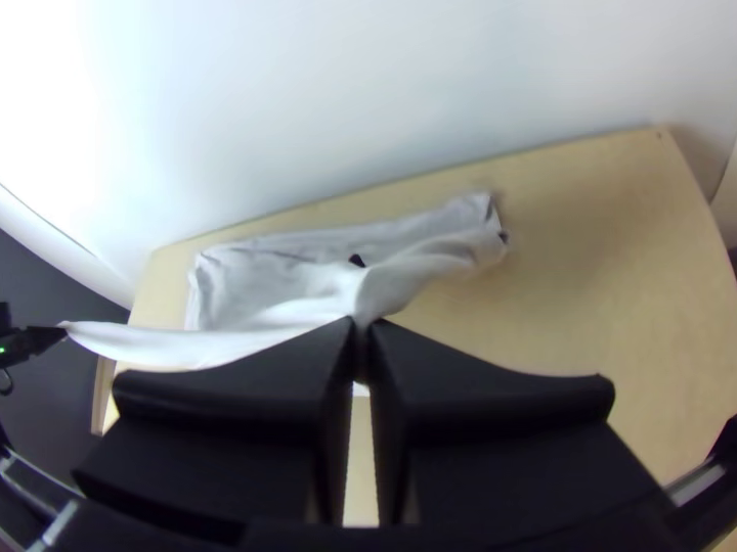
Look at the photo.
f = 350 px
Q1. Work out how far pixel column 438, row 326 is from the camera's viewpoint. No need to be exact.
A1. 41 cm.

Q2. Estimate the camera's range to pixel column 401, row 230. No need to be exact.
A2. 49 cm.

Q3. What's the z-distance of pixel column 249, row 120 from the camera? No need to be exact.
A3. 48 cm.

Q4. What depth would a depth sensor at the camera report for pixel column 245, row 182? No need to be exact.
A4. 62 cm.

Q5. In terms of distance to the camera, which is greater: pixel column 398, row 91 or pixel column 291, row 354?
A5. Pixel column 398, row 91.

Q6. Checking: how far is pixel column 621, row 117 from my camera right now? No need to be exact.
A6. 40 cm.

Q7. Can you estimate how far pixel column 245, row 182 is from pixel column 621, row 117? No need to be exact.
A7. 67 cm.

